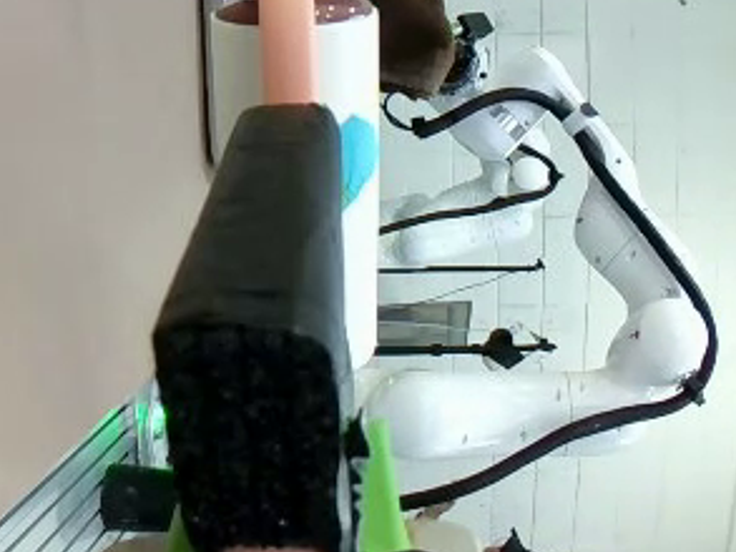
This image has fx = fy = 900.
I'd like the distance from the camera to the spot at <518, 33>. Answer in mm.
3812 millimeters, roughly.
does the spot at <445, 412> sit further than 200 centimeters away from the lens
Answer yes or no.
No.
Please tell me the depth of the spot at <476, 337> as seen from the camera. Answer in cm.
Roughly 306.0 centimeters.
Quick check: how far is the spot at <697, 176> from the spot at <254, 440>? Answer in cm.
Looks like 402.6 centimeters.
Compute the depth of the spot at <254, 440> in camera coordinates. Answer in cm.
It's 9.4 centimeters away.
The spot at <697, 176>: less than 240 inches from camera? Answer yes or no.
Yes.
